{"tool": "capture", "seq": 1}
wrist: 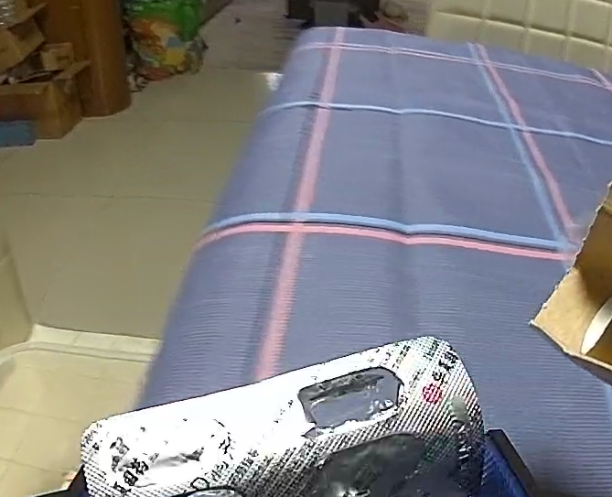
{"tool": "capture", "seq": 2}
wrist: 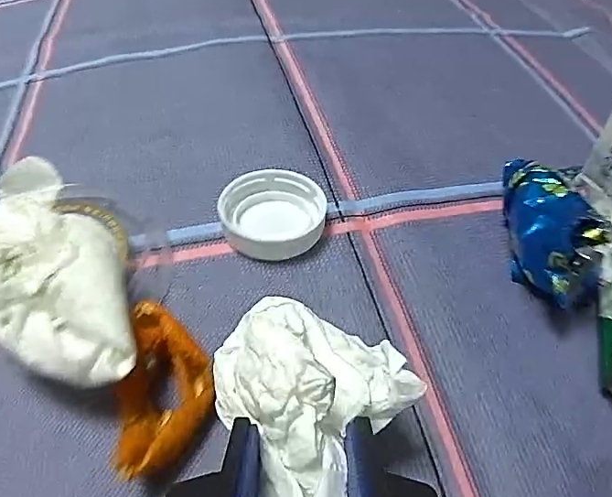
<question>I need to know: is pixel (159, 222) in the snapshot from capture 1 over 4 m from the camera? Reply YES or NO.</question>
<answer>NO</answer>
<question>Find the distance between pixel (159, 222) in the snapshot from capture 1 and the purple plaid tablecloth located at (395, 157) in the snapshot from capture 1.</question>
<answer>Around 1.352 m</answer>
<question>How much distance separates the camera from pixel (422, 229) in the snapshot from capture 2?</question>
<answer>Around 0.217 m</answer>
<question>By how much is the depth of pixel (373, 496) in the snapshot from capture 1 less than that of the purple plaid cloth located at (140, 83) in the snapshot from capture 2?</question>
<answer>0.193 m</answer>
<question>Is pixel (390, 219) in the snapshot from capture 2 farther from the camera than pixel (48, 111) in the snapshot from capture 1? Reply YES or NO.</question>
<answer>NO</answer>
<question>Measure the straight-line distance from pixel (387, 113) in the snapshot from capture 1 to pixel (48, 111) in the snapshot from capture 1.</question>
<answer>Around 1.950 m</answer>
